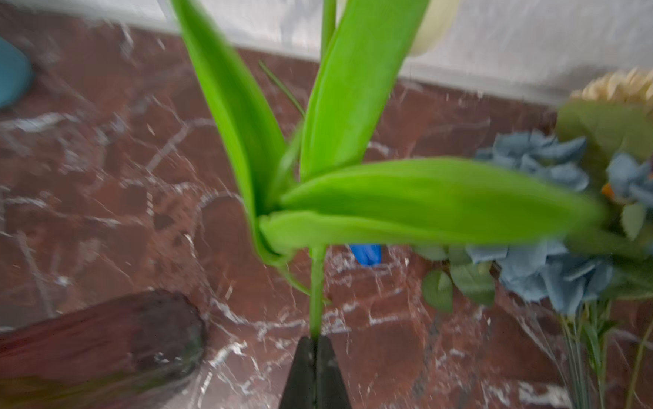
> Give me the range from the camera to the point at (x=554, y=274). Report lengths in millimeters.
The point at (x=554, y=274) sits about 224 millimetres away.
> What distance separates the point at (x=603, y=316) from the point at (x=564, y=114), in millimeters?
I get 200 millimetres.
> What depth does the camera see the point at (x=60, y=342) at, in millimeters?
It's 160 millimetres away.
